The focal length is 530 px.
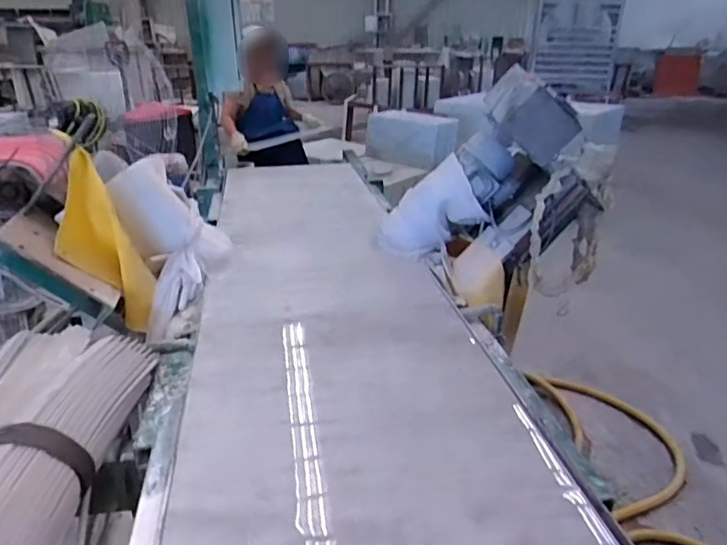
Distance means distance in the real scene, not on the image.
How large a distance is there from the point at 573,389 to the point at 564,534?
1849 millimetres

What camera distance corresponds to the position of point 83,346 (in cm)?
116.7

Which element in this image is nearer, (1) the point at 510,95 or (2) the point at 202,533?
(2) the point at 202,533

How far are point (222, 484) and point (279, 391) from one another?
175mm

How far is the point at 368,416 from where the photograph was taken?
3.142 feet

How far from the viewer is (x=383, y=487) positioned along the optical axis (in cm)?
80.8

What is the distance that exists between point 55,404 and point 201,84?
1.700 m

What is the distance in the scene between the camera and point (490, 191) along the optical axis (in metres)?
1.562

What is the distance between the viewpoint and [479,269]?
60.71 inches

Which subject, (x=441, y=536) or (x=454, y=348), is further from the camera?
(x=454, y=348)

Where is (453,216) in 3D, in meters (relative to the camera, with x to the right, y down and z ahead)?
(0.268, -0.168, 1.595)

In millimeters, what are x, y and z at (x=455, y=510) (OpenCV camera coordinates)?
(132, 340, 766)

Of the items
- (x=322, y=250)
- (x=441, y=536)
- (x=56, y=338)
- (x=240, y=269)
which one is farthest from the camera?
(x=322, y=250)

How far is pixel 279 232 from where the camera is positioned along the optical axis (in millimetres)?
1911

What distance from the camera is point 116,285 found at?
4.472 ft

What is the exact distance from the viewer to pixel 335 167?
2.500 m

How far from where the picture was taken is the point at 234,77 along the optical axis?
91.37 inches

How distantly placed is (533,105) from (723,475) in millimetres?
1835

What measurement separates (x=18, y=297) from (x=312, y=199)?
116.2cm

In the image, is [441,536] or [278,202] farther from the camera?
[278,202]

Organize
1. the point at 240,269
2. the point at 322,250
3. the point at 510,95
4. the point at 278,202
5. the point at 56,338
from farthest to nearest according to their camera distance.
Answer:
the point at 278,202
the point at 322,250
the point at 240,269
the point at 510,95
the point at 56,338

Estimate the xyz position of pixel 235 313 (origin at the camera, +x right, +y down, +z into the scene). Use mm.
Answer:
(-314, 99, 1311)

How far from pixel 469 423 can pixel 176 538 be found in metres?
0.505
